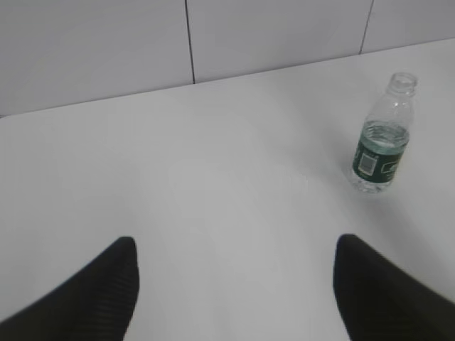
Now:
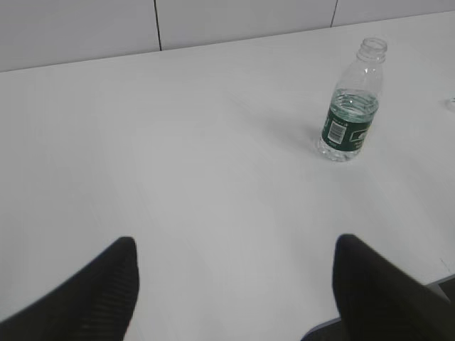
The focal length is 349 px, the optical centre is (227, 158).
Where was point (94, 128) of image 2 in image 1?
[132, 159]
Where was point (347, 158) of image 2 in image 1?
[379, 190]
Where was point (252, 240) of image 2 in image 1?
[283, 273]
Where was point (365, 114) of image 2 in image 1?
[395, 146]
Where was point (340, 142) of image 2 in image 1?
[371, 174]
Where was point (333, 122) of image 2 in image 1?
[364, 154]
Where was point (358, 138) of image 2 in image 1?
[389, 170]
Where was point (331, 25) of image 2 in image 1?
[360, 53]
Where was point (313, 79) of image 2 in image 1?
[343, 107]
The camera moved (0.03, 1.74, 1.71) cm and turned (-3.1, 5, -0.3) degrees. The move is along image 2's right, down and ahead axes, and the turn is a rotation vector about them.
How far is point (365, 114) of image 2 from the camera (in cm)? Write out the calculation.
Match in image 1: (395, 146)
Lens distortion: small
With the camera's turn undone = (395, 146) rotated by (3.1, -5, 0.3) degrees = (359, 129)
Disparity in y = 129 - 114 = 15 px
Pixels from centre = 129 - 158 = -29 px
Depth = (focal length × move down - pixels from centre × move ahead) / disparity = (349 × 1.74 - (-29) × 1.71) / 15 = (607.26 - (-49.59)) / 15 = 656.85 / 15 = 43.8 cm
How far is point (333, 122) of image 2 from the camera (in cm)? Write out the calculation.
Match in image 1: (364, 154)
Lens distortion: small
With the camera's turn undone = (364, 154) rotated by (3.1, -5, 0.3) degrees = (330, 136)
Disparity in y = 136 - 122 = 14 px
Pixels from centre = 136 - 158 = -22 px
Depth = (focal length × move down - pixels from centre × move ahead) / disparity = (349 × 1.74 - (-22) × 1.71) / 14 = (607.26 - (-37.62)) / 14 = 644.88 / 14 = 46.1 cm
